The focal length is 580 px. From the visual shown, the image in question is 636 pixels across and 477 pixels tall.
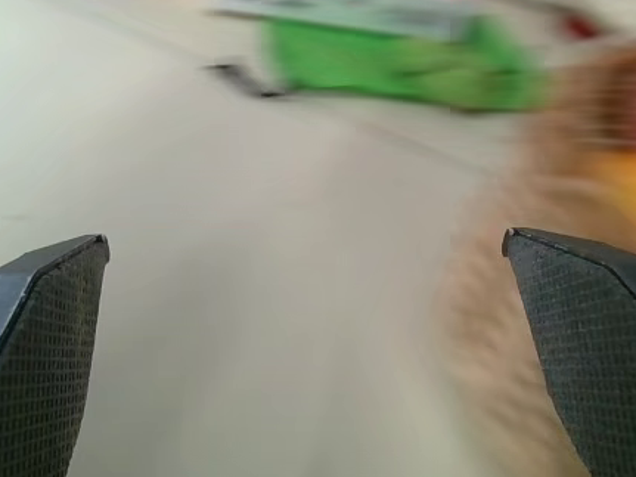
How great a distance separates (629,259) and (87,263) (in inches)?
3.03

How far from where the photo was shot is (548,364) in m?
0.095

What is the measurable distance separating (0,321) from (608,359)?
75 millimetres

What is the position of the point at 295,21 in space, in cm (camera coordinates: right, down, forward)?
(-1.6, -15.7, 41.8)

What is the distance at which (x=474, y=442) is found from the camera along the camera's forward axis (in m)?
0.210

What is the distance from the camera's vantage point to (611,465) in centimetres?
7.9

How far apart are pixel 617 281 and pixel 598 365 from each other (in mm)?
12

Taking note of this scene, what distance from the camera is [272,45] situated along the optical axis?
0.403 metres

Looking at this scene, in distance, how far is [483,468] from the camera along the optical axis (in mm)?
203

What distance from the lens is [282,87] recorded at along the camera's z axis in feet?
1.204

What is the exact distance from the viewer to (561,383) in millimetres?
91

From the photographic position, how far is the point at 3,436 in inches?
2.32

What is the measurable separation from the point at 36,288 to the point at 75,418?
0.073 ft

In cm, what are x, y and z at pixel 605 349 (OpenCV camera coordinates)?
(3.7, 1.4, 7.9)

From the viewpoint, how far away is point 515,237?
106mm

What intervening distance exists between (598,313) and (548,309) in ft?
0.043

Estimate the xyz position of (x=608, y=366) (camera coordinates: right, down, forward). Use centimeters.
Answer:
(3.7, 1.6, 7.9)
